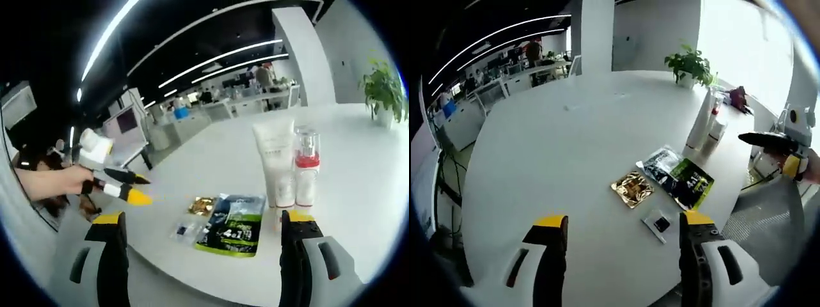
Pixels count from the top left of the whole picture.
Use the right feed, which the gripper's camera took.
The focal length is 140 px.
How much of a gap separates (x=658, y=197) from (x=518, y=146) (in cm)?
39.4

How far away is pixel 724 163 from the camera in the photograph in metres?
0.305

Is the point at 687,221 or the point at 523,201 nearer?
the point at 687,221

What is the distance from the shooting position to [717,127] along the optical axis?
23.2 centimetres

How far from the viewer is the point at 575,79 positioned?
0.846m

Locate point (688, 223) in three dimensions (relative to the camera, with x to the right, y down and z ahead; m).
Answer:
(0.055, 0.054, 0.085)

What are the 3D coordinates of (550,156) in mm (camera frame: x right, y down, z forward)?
(-164, 9, 300)

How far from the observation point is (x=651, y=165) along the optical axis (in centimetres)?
29.2

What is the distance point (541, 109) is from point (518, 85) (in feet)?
5.986

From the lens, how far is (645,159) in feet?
1.011

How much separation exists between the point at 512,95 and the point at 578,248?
106.2cm

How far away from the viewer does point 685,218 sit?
0.093 meters

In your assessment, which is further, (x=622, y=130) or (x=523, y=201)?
(x=622, y=130)

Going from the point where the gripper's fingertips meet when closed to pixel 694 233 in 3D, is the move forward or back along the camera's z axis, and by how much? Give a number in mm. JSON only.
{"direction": "back", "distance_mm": 55}

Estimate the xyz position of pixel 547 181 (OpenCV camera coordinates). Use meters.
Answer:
(-0.146, 0.059, 0.250)

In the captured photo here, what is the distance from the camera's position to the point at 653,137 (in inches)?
14.46

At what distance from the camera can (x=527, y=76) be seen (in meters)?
1.537

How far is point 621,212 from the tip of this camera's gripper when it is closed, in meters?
0.105

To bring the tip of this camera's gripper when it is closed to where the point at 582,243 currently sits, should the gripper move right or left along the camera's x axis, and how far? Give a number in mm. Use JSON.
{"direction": "left", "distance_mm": 53}

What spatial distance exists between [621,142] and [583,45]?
2.735 metres

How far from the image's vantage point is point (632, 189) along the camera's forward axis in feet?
0.819

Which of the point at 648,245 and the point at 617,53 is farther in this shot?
the point at 617,53

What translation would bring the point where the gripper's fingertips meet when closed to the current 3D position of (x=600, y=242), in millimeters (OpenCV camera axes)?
(-25, 88, 51)

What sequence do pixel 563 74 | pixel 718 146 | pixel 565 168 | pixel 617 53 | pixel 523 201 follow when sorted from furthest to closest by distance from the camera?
pixel 563 74, pixel 617 53, pixel 718 146, pixel 565 168, pixel 523 201

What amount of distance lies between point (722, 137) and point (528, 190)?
62.6 centimetres

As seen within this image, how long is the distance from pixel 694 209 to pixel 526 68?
4409mm

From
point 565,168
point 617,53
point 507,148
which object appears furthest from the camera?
point 617,53
